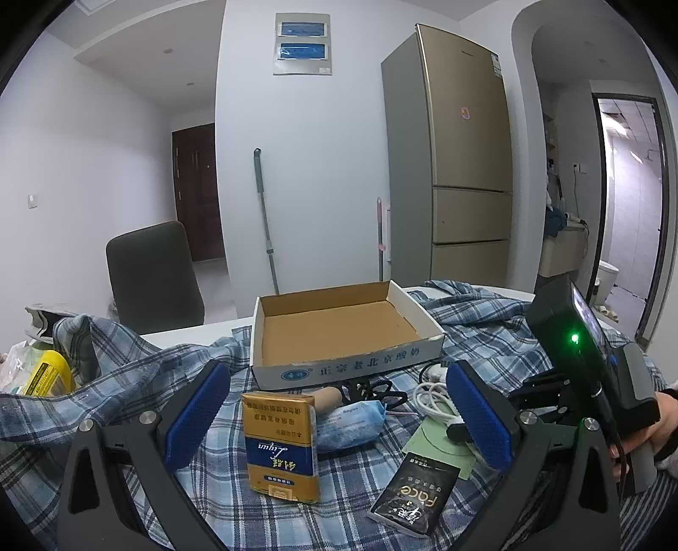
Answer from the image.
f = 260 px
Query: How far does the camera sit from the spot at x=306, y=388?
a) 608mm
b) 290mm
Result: b) 290mm
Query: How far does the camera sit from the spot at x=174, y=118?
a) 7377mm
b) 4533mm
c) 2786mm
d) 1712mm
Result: c) 2786mm
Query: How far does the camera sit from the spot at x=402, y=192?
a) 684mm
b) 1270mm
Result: b) 1270mm
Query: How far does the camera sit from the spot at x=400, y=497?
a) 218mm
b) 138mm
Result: b) 138mm
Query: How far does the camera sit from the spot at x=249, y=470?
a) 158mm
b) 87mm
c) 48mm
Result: a) 158mm
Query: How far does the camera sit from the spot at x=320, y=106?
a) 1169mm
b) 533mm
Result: a) 1169mm
